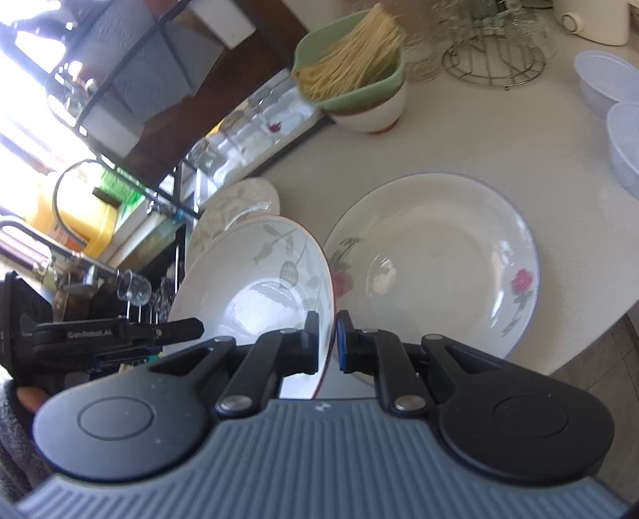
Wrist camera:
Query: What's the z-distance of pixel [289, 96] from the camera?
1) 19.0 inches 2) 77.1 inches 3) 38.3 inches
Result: 1)
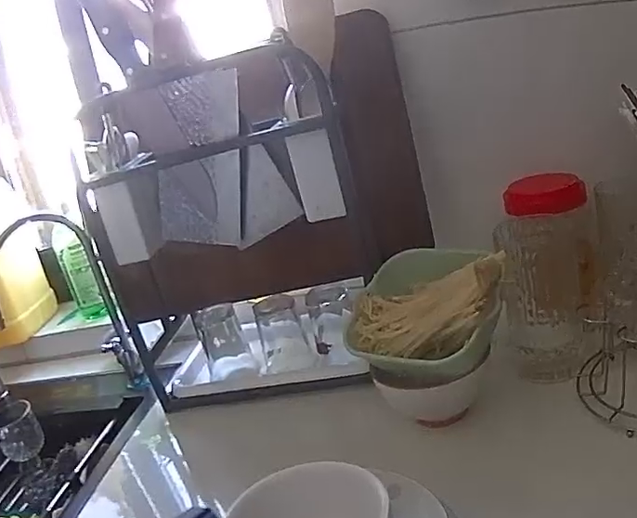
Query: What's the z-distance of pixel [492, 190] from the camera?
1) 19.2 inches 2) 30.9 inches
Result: 2)
